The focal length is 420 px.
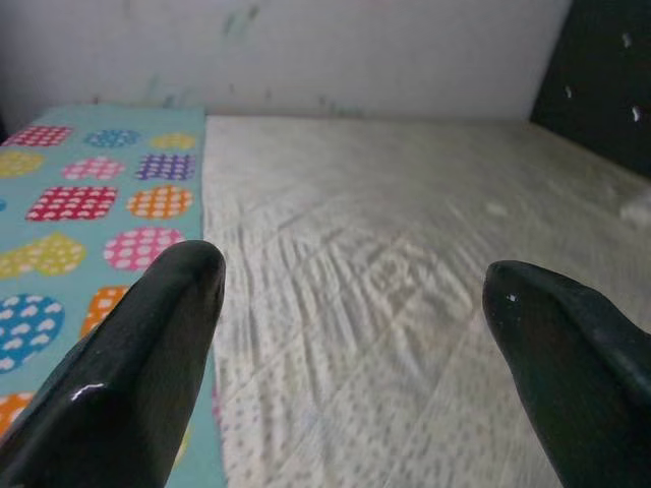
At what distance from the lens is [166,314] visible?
0.070 meters

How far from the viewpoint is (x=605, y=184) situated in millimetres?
1172

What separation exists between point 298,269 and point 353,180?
1.274 ft

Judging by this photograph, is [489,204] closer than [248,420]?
No

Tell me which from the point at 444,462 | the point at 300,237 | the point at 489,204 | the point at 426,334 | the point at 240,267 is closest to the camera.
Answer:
the point at 444,462

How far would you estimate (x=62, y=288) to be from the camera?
588 mm

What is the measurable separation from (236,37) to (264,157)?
0.451 metres

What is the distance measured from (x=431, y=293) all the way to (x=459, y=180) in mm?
503

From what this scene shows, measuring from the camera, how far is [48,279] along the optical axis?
1.974 feet

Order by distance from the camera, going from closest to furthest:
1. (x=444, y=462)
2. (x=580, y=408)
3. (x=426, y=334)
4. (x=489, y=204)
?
(x=580, y=408), (x=444, y=462), (x=426, y=334), (x=489, y=204)

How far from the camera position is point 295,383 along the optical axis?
1.625ft

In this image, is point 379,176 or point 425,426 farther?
point 379,176

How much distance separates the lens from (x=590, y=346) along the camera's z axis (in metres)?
0.068

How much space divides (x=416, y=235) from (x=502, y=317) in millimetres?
729

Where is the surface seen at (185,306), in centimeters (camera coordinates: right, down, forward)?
(-2.7, 1.2, 7.6)

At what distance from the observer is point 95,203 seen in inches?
30.83

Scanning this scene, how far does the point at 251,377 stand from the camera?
19.53 inches

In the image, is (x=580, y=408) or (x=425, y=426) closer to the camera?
(x=580, y=408)

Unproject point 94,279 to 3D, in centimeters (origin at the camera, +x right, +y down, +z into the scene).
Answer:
(-35.1, 5.4, 61.1)

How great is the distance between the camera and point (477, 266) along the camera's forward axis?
0.740m

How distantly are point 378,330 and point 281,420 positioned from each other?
0.625ft

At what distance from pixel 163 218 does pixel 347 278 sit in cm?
36.6

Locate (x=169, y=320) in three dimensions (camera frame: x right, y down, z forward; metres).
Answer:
(-0.027, 0.013, 0.069)
